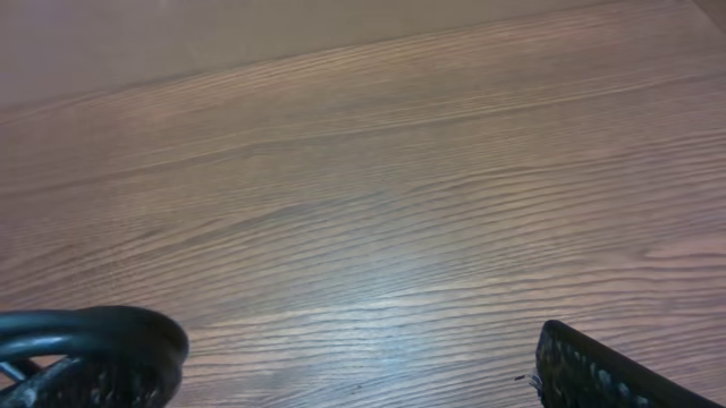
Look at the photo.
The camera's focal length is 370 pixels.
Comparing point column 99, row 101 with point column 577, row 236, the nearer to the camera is point column 577, row 236.
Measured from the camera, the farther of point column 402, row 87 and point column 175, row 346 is point column 402, row 87.
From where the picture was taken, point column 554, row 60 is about 501 mm away.
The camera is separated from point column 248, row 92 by 521 mm.
